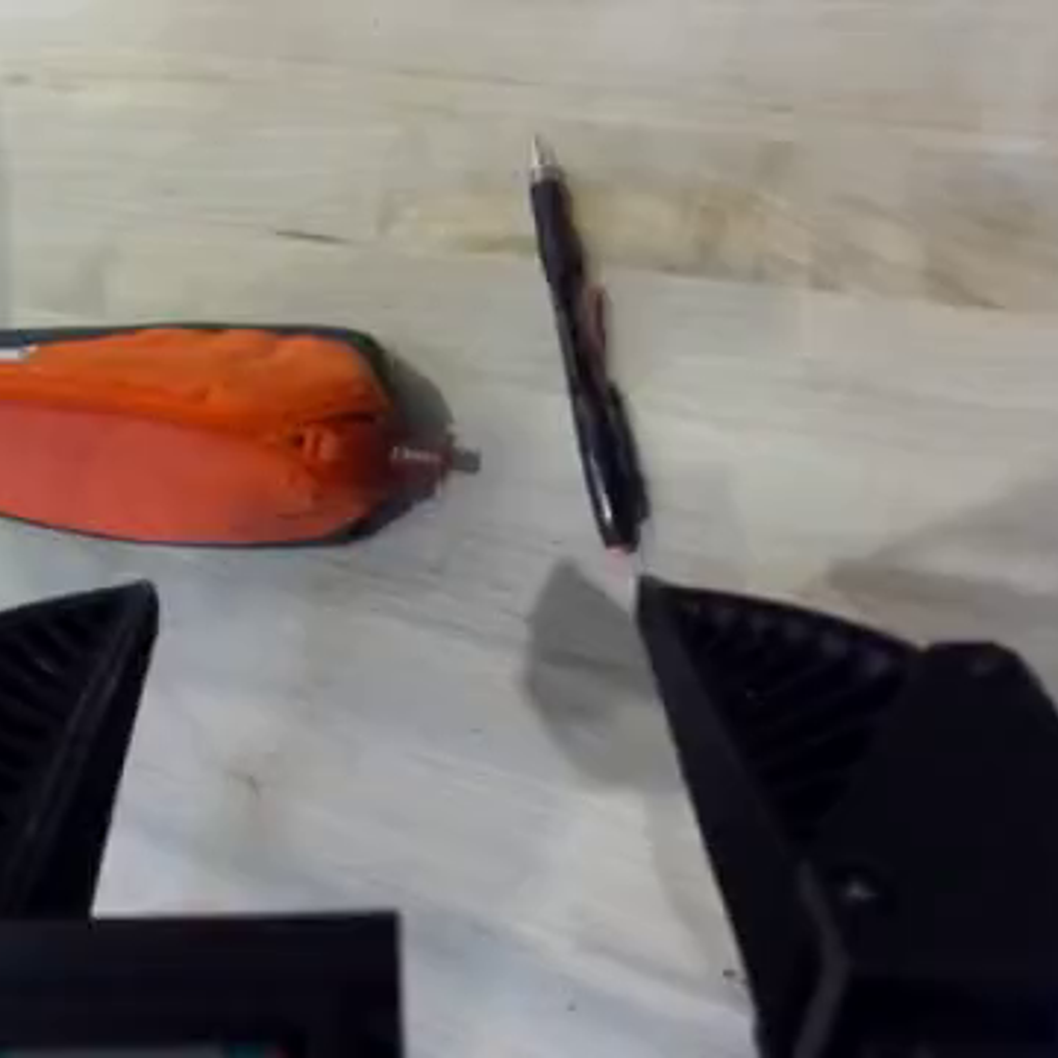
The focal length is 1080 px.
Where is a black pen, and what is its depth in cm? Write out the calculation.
Pixel: (609, 451)
Edge pixels: (540, 138), (629, 552)
Span in the image = √((629 − 540)² + (552 − 138)²) = 423 px
Physical span ≈ 14.8 cm
Depth = focal length × physical span / span in the image = 1080 × 14.8 / 423 = 37.8 cm
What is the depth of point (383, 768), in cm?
39.2
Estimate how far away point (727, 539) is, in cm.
34.5
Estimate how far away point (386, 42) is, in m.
0.404
